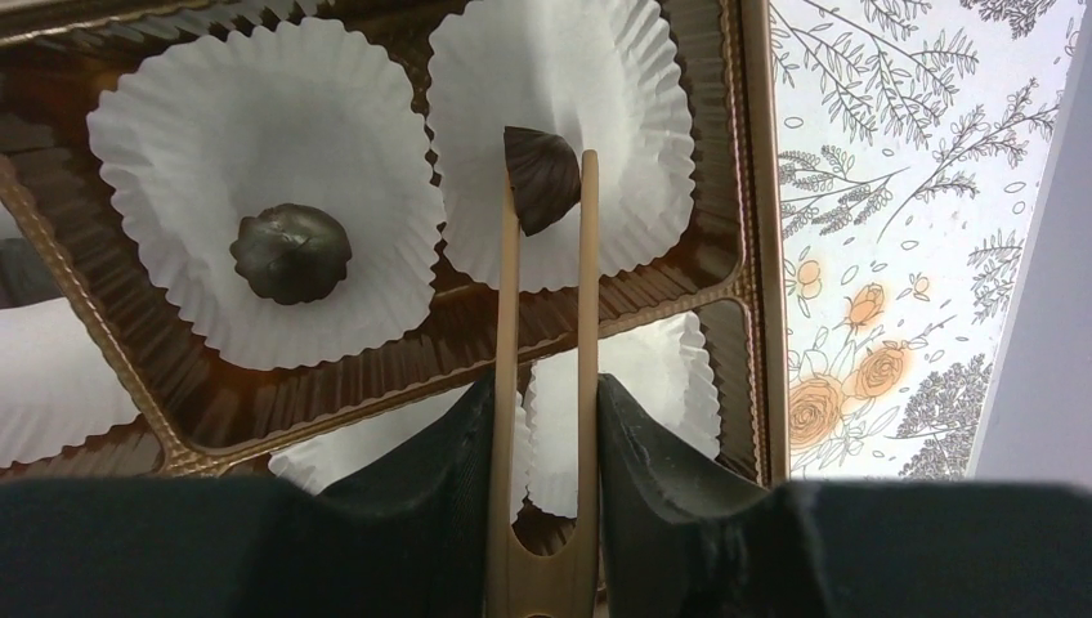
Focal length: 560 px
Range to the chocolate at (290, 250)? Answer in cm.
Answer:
Around 14.4 centimetres.
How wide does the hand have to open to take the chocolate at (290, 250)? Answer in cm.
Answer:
Around 2.9 centimetres.
